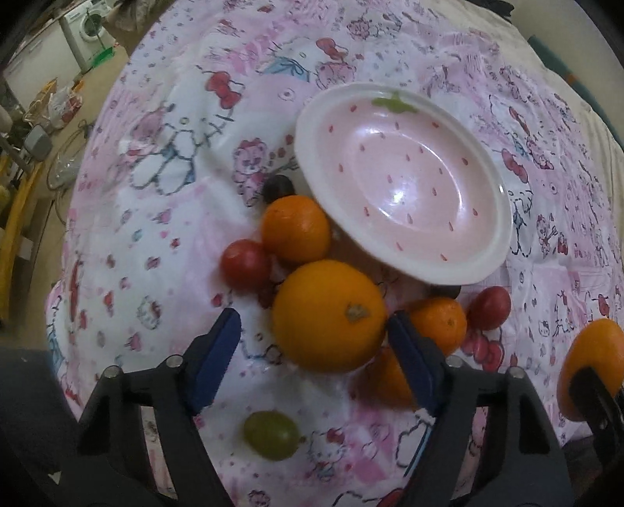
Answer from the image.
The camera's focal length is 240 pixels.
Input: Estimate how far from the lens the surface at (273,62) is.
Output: 19.3 centimetres.
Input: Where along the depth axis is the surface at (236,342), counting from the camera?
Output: 10.1 centimetres.
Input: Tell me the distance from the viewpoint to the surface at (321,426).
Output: 11.5 centimetres.
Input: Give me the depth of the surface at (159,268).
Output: 12.2 centimetres.
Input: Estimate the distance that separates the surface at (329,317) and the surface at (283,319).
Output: 2.2 centimetres.
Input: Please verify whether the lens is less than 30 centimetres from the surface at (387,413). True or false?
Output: True.
